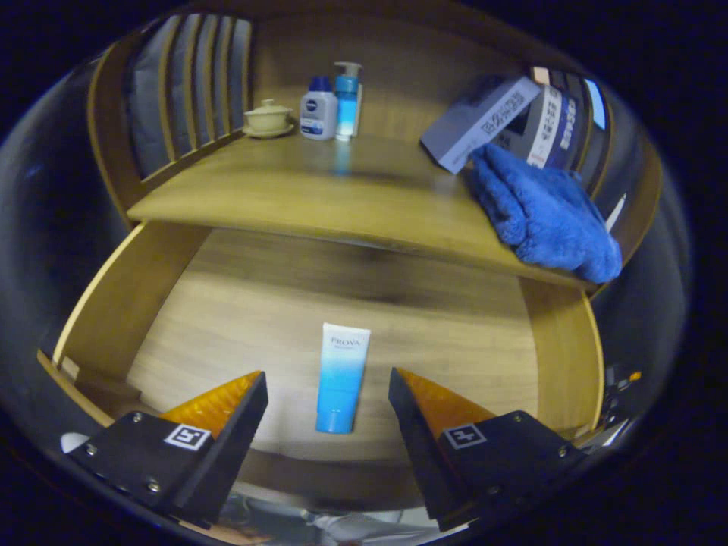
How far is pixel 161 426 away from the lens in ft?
0.170

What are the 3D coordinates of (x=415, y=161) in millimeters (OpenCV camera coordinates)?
(84, -196, 343)

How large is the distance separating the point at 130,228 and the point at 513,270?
0.378 metres

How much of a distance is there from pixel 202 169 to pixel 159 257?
13.6cm

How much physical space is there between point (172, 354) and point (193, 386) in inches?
2.15

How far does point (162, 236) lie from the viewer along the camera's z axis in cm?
21.8

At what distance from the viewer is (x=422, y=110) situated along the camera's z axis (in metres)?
0.401

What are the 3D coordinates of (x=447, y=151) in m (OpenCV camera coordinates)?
(0.123, -0.198, 0.301)

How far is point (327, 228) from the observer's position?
17.7 centimetres

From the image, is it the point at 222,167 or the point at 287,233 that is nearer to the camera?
the point at 287,233

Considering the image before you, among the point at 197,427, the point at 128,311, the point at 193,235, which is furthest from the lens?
the point at 193,235

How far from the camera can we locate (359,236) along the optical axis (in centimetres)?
18.0

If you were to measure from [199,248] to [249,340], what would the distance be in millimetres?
197

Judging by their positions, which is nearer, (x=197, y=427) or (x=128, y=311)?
(x=197, y=427)

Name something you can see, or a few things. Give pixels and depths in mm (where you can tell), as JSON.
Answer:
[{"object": "wooden tabletop", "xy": [312, 190], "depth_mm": 216}, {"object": "fluffy blue cloth", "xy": [544, 217]}, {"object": "cream lidded cup", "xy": [269, 117], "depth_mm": 294}, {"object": "grey-blue carton", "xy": [478, 122], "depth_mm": 246}, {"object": "white-and-blue cosmetic tube", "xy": [340, 378]}, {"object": "pulled-out wooden drawer", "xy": [131, 303], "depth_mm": 180}]

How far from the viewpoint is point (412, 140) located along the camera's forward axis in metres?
0.465

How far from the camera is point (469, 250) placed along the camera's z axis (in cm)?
19.0

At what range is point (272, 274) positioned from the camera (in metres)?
0.336
